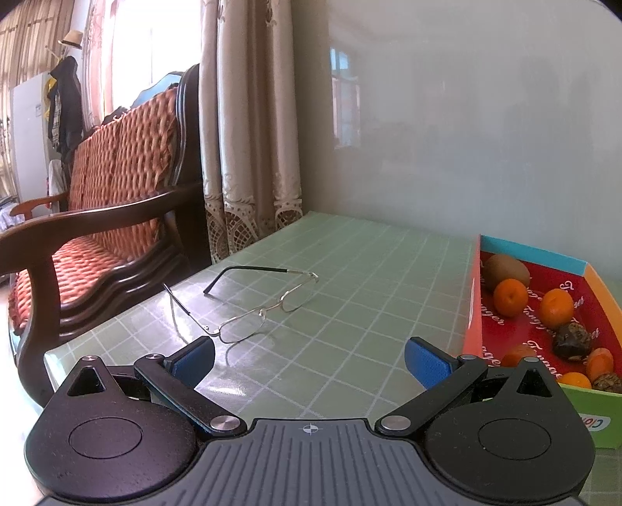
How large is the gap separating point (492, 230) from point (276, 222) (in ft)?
1.429

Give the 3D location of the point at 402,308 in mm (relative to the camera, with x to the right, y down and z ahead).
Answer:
(93, 39, 284)

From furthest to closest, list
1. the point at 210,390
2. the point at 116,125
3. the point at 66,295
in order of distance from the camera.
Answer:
the point at 116,125 > the point at 66,295 > the point at 210,390

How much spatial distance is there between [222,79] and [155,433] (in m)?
0.581

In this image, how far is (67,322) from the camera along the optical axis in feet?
1.467

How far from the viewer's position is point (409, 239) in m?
0.451

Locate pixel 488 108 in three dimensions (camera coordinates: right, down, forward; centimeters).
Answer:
(29.9, -27.2, 36.8)

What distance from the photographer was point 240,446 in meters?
0.053

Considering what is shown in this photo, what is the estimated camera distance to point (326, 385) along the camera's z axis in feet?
0.659

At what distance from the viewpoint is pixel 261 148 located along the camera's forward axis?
1.857 feet

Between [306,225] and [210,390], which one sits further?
[306,225]

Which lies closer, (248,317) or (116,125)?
(248,317)

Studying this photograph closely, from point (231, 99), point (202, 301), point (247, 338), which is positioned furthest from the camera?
point (231, 99)

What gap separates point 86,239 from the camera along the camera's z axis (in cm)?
109.6

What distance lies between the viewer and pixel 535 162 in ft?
1.167

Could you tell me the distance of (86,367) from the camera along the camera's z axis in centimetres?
7.4

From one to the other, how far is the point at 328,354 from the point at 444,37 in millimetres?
538

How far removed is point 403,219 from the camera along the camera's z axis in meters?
0.539

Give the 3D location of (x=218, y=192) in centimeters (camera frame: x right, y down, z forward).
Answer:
(-18.9, -15.8, 56.4)

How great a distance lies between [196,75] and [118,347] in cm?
63.6

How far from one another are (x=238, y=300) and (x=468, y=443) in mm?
277

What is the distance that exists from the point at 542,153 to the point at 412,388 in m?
0.445

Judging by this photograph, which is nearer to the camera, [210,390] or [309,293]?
[210,390]
